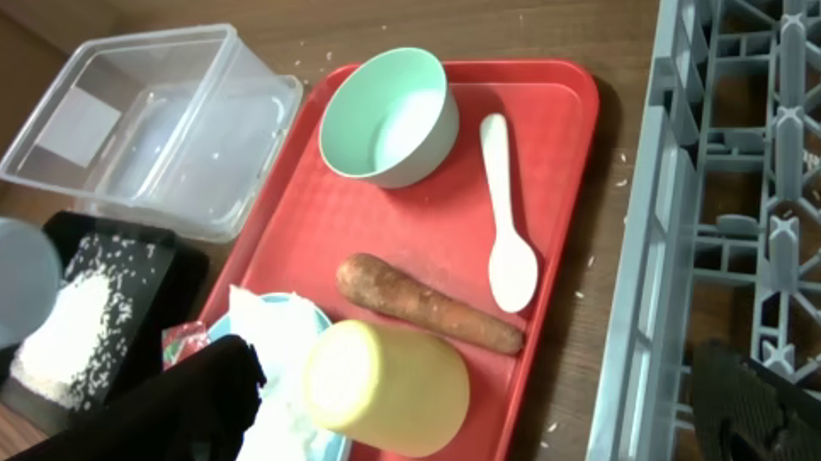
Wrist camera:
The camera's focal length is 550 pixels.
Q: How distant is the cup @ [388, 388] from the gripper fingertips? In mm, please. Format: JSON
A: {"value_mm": 207}
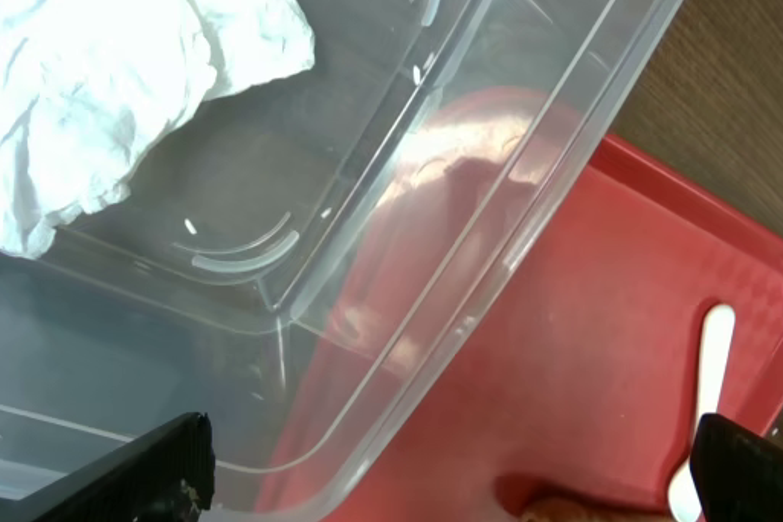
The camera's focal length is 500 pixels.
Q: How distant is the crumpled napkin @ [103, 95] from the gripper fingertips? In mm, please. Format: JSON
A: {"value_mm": 128}
